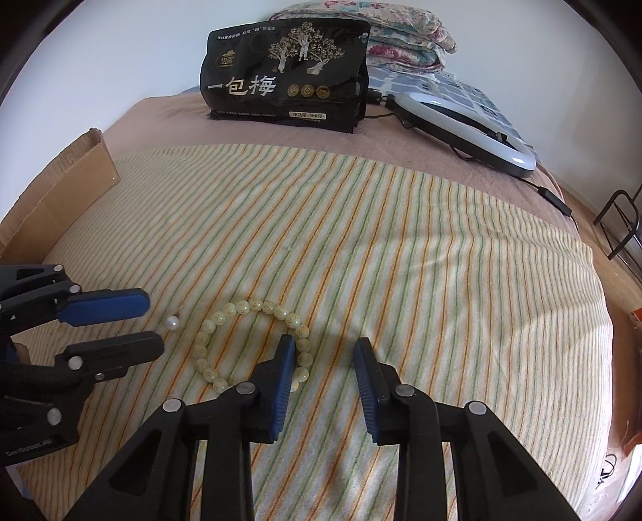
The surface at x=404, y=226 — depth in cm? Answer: 16.8 centimetres
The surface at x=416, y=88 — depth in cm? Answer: 51.3 centimetres
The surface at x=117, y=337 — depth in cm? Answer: 8.4 centimetres
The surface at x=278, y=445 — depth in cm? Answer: 9.7 centimetres
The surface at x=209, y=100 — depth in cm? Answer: 26.7 centimetres
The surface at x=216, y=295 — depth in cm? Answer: 13.6 centimetres
